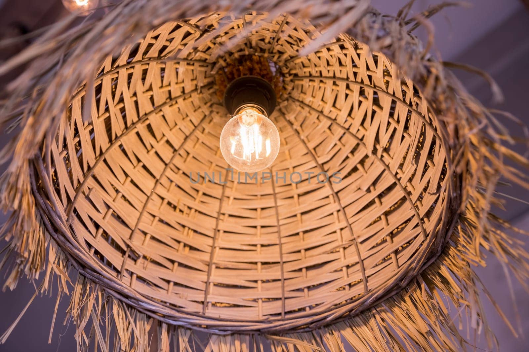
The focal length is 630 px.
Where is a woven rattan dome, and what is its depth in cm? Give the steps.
Pixel: (232, 219)
Opposite edges: (35, 171), (448, 187)
Apparent size = sqrt((448 - 35)^2 + (187 - 171)^2) = 413 px
Physical size ≈ 37.5 cm
Depth = focal length * physical size / apparent size = 630 * 37.5 / 413 = 57.2 cm
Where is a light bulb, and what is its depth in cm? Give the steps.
Pixel: (250, 140)
Opposite edges: (250, 104), (250, 171)
Apparent size = 171 - 104 = 67 px
Physical size ≈ 6.2 cm
Depth = focal length * physical size / apparent size = 630 * 6.2 / 67 = 58.3 cm
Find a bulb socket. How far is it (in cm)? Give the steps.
Pixel: (250, 94)
Opposite edges: (224, 94), (275, 95)
Apparent size = sqrt((275 - 224)^2 + (95 - 94)^2) = 51 px
Physical size ≈ 4.9 cm
Depth = focal length * physical size / apparent size = 630 * 4.9 / 51 = 60.5 cm
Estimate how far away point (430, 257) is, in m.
0.504
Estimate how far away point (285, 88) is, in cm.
63.7
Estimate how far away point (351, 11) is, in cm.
39.6
